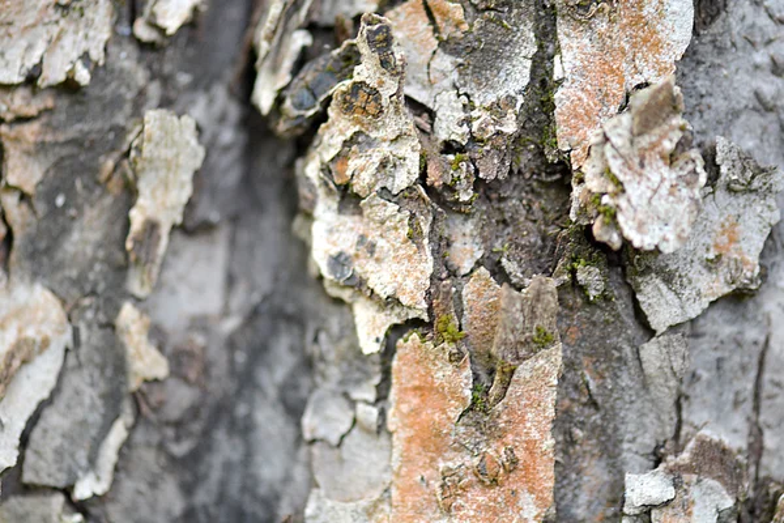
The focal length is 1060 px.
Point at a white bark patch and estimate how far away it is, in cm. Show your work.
Location: (365, 217)
Endpoints: (367, 16), (375, 351)
Apparent span = √((375 − 367)² + (351 − 16)²) = 335 px
Physical span ≈ 7.7 cm
Distance from the camera = focal length × physical span / apparent span = 1060 × 7.7 / 335 = 24.4 cm
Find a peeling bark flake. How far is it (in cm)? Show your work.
Location: (160, 191)
Endpoints: (139, 296), (174, 115)
Apparent span = √((174 − 139)² + (296 − 115)²) = 184 px
Physical span ≈ 4.6 cm
Distance from the camera = focal length × physical span / apparent span = 1060 × 4.6 / 184 = 26.5 cm
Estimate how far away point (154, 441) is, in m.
0.270
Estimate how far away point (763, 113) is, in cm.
24.5
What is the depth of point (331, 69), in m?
0.253
